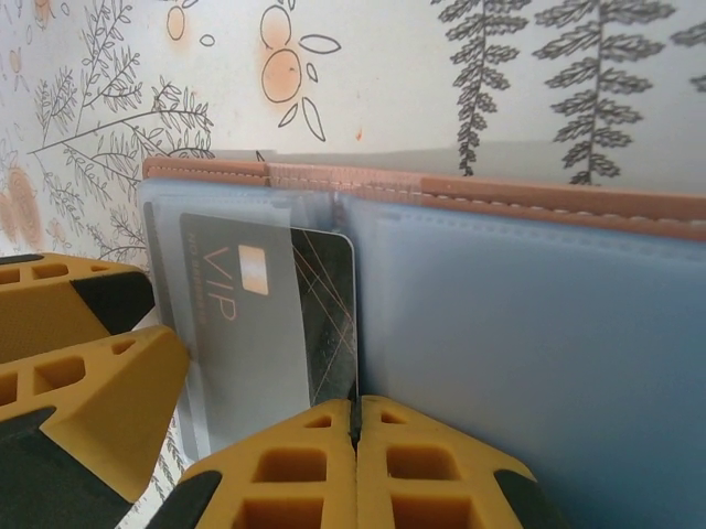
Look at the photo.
Using the camera on my hand, how far up or down is the VIP card at 320,308 from where I point?
(1) 2.3 centimeters up
(2) 2.3 centimeters down
Answer: (1)
How much lateral travel brings the tool tip in line with the VIP card at 320,308?
Answer: 0.8 centimeters to the left.
What distance along the pointing axis separates the jaws from the VIP card at 320,308?
Answer: 0.9 centimeters.
